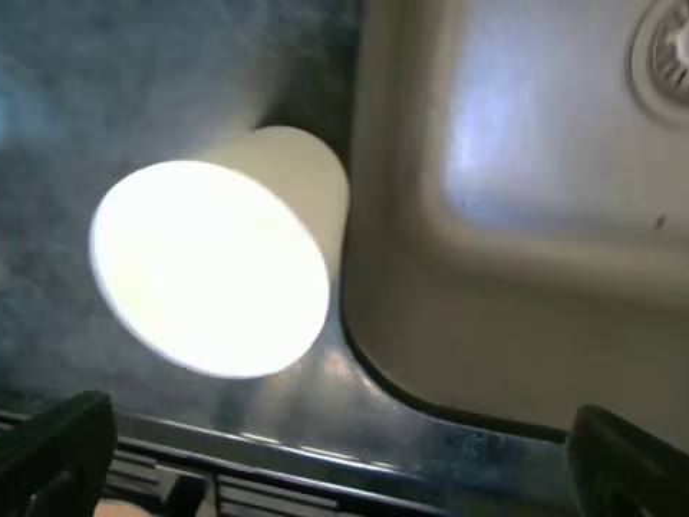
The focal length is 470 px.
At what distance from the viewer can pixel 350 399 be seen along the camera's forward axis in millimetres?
279

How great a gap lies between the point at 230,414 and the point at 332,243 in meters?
0.209

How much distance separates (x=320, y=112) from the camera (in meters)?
0.201

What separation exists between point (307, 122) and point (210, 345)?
0.358 ft

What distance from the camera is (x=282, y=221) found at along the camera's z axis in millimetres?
123

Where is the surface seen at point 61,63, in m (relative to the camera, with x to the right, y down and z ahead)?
(-0.129, -0.088, 0.212)

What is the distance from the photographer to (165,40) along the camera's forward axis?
0.198 meters

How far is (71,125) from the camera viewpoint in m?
0.227

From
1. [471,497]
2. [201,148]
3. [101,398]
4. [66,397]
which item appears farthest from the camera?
[66,397]

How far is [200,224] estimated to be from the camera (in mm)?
127

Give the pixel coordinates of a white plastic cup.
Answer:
(211, 267)

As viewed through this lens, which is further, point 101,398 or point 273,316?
point 273,316

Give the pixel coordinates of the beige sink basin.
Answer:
(536, 187)

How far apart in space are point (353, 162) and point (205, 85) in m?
0.072

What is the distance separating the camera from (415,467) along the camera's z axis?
11.67 inches

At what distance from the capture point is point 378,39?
0.608 ft

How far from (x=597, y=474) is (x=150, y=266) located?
0.120m

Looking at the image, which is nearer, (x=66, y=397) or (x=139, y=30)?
(x=139, y=30)

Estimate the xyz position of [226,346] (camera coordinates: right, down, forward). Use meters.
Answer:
(-0.035, 0.026, 0.138)
